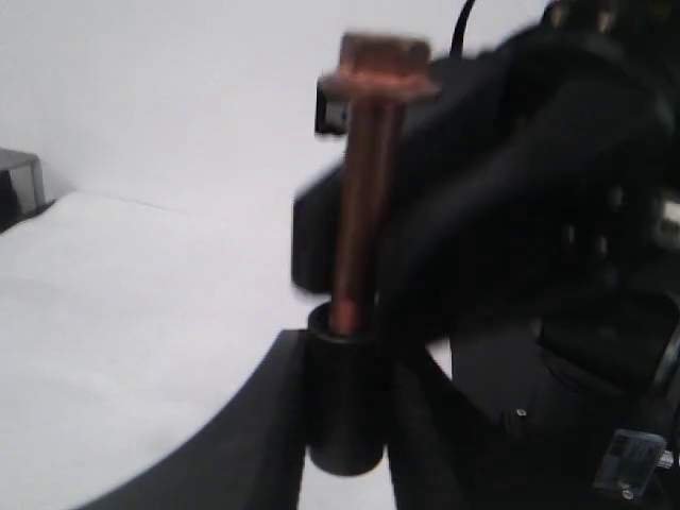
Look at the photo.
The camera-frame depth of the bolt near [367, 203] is 9.3 cm.
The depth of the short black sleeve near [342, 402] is 10.2 cm.
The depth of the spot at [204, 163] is 73.3 cm.
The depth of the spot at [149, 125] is 72.8 cm.
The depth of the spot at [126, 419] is 45.0 cm.
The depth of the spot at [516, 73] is 15.7 cm.
